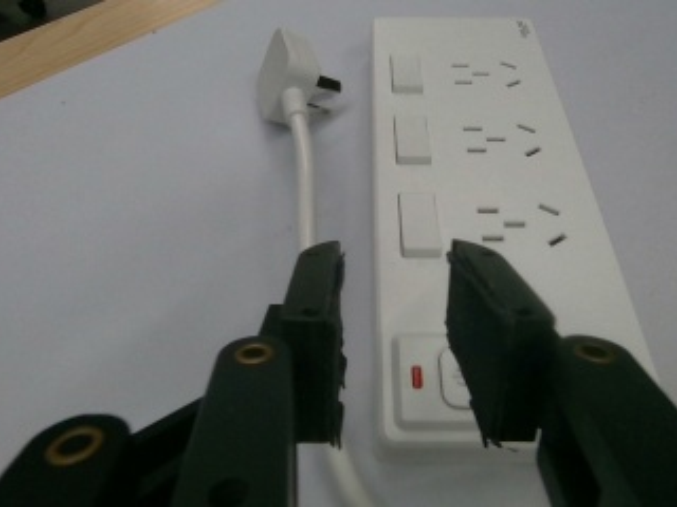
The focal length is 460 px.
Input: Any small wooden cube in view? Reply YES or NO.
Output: NO
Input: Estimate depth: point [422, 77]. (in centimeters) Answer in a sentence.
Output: That's 21.5 cm.
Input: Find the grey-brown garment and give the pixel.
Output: I can't find the grey-brown garment in this picture.
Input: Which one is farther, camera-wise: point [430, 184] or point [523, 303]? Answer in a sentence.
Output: Point [430, 184], it's more distant.
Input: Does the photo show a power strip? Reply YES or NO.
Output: YES
